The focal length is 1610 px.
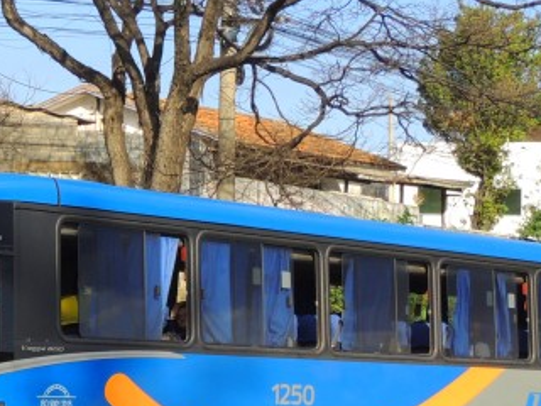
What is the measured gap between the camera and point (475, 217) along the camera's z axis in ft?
189

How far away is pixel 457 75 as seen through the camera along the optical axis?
27254 millimetres

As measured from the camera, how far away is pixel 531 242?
1798 centimetres

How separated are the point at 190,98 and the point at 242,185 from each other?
11010 millimetres

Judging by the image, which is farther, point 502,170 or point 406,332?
point 502,170

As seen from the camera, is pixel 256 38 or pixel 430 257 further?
pixel 256 38

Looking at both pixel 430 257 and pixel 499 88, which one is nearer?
pixel 430 257

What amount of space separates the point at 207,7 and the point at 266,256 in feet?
30.8

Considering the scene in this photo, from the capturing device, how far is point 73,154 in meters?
36.1

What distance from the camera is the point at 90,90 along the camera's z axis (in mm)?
48800

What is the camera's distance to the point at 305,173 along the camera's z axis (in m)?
28.1

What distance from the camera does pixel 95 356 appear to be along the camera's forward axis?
12.6 metres

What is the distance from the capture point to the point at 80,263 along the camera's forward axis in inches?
496

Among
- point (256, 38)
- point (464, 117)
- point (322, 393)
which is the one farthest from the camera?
point (464, 117)

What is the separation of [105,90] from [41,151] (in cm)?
1155

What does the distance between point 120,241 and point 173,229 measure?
651 millimetres

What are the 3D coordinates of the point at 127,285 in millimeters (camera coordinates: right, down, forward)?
(-1155, 662, 12996)

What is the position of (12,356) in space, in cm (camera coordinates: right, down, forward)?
(-192, 114, 1190)

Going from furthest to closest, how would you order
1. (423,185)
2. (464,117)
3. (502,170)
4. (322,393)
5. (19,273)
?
(502,170), (423,185), (464,117), (322,393), (19,273)

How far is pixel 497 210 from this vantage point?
58116mm

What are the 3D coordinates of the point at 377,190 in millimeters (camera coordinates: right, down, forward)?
(3523, -412, 53349)

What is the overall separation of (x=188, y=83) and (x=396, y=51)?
10.8 feet

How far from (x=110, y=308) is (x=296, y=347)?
2.36 metres
